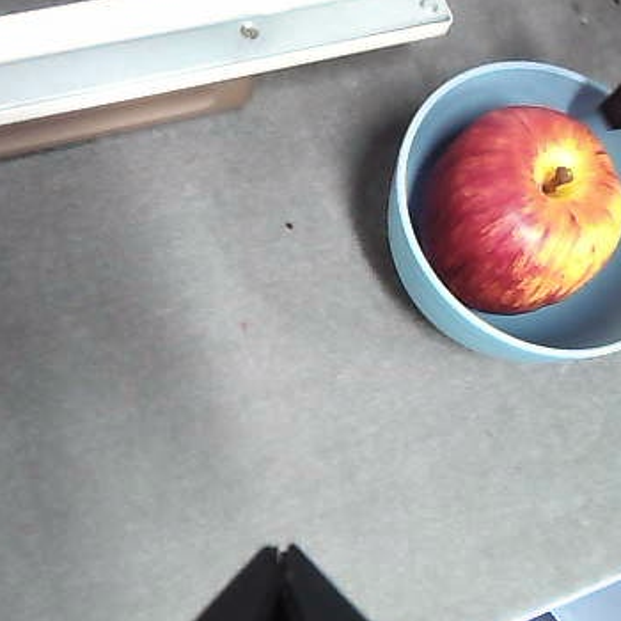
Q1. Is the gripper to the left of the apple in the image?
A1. yes

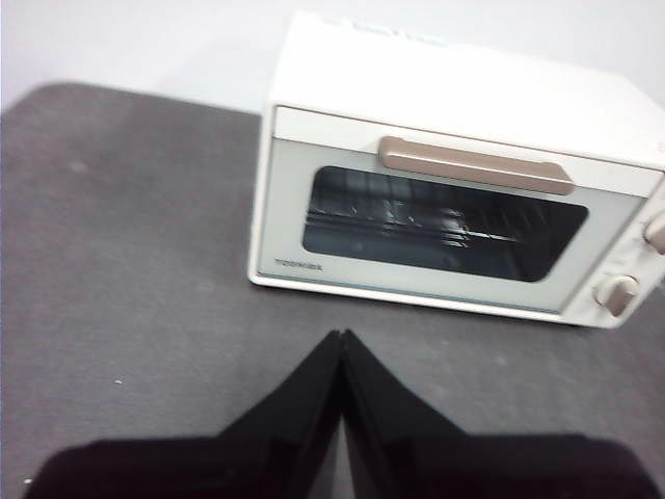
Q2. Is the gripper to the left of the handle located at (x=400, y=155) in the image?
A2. yes

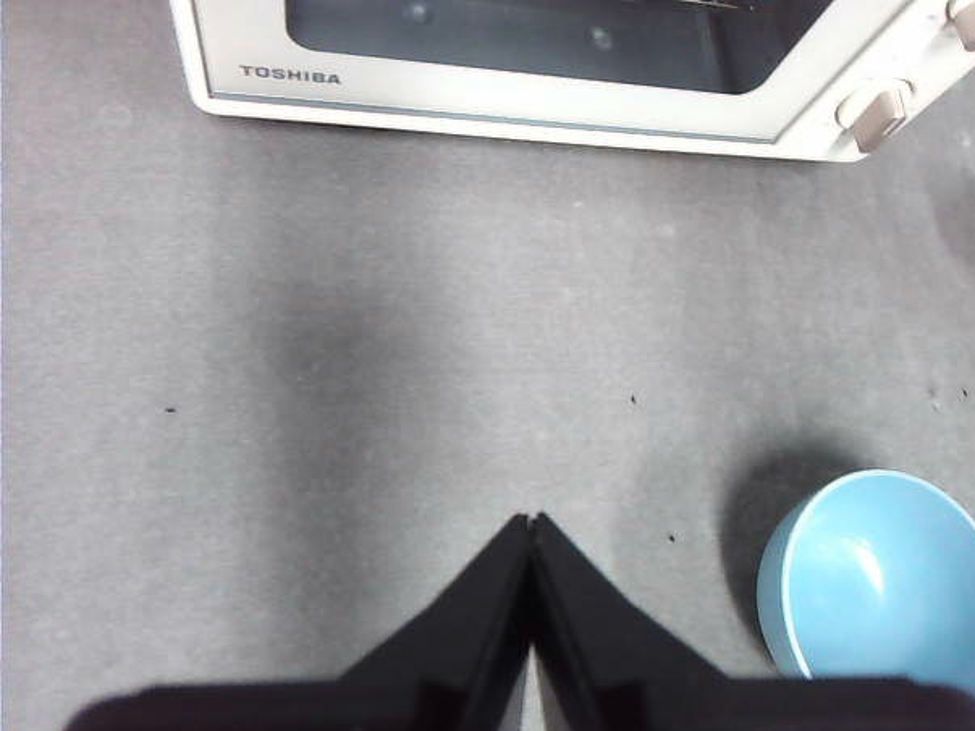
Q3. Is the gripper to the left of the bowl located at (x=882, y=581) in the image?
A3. yes

